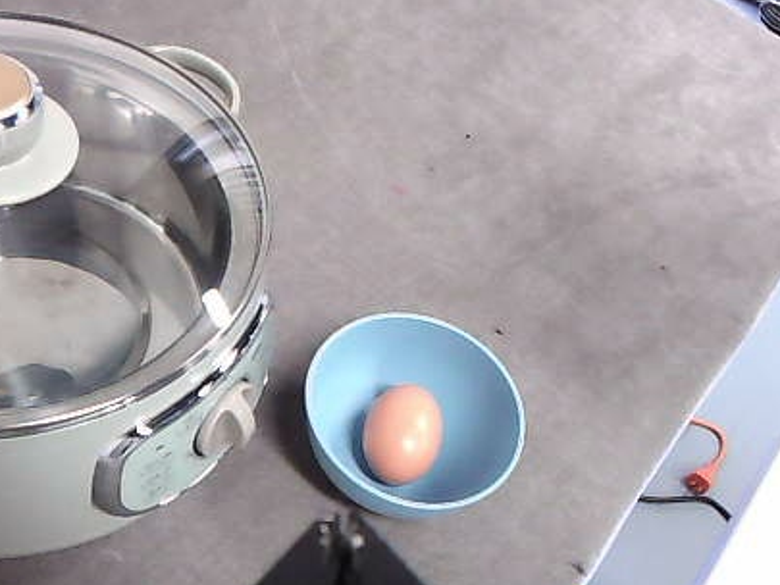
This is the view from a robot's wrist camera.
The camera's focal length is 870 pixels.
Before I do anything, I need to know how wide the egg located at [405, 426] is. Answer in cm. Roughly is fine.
4 cm
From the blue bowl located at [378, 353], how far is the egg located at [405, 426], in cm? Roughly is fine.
5 cm
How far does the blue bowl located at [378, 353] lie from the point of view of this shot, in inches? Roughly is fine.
20 in
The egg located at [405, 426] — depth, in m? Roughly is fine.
0.47 m
